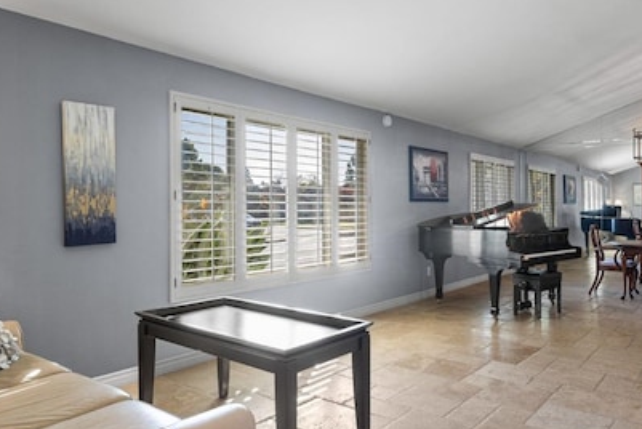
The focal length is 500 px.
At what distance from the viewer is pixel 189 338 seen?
8.40 feet

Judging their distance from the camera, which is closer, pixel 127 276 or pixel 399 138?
pixel 127 276

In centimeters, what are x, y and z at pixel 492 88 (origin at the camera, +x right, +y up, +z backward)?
(199, 145, -550)

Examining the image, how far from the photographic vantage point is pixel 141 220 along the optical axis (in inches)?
147

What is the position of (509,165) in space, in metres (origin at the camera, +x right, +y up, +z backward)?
(3.48, 0.90, -8.75)

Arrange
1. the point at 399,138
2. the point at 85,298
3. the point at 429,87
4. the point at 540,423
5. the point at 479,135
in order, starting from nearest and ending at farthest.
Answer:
the point at 540,423 → the point at 85,298 → the point at 429,87 → the point at 399,138 → the point at 479,135

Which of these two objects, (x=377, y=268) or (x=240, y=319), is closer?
(x=240, y=319)

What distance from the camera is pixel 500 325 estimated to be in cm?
498

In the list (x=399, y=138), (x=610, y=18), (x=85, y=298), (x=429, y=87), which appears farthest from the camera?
(x=399, y=138)

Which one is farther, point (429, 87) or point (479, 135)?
point (479, 135)

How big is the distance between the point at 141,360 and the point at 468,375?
222 cm

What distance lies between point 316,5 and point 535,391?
3.00 meters

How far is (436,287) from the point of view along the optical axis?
651 centimetres

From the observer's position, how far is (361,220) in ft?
18.3

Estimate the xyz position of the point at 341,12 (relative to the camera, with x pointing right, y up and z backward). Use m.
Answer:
(0.16, 1.44, -3.47)

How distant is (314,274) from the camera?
503 centimetres

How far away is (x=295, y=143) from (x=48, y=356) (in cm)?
261

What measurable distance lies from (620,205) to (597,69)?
1018 centimetres

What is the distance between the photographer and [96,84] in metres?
3.48

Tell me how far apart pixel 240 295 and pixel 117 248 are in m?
1.14

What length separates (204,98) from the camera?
408 cm

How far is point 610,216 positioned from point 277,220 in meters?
11.2

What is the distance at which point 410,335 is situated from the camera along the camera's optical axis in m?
4.74
